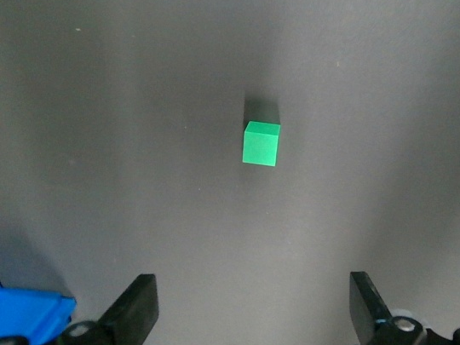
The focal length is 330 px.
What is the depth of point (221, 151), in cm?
38.8
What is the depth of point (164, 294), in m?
0.502
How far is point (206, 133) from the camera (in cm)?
38.0
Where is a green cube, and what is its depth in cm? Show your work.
Position in the image: (260, 148)
Edge pixels: (258, 163), (263, 123)
Apparent size = sqrt((263 - 258)^2 + (163 - 123)^2) = 40 px
Real size ≈ 4.5 cm
Distance from the camera = focal length * real size / apparent size = 330 * 4.5 / 40 = 37.1 cm
